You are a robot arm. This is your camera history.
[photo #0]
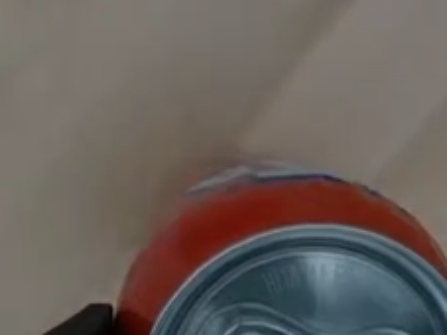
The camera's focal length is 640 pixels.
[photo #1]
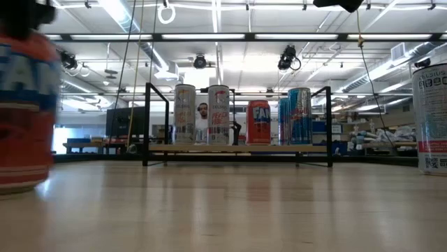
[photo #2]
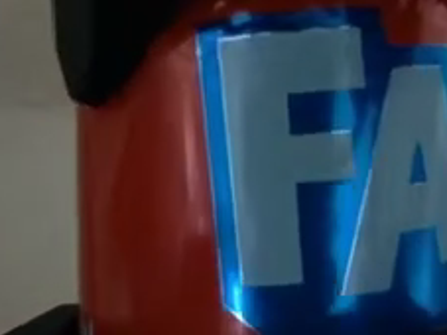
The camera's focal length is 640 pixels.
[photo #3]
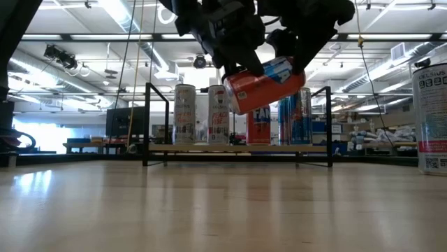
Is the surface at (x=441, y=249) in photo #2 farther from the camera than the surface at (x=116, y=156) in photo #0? No
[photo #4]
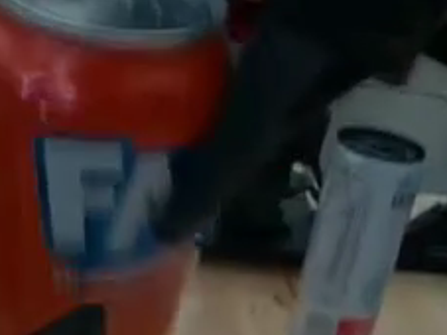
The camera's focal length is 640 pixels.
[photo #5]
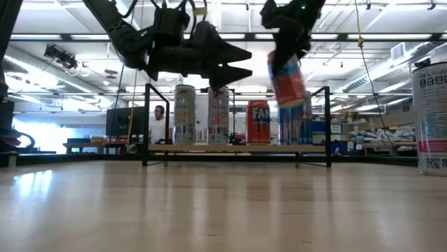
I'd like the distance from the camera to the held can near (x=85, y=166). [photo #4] Around 0.134m
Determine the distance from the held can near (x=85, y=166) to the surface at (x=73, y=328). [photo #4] Around 0.050m
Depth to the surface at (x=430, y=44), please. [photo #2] Around 0.072m
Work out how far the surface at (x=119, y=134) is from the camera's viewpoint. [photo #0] Around 0.219m
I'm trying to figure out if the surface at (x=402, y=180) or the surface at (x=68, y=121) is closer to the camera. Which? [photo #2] The surface at (x=402, y=180)
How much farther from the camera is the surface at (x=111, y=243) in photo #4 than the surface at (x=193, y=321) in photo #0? 0.049m
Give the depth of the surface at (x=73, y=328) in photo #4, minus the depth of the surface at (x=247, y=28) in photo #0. -0.127m
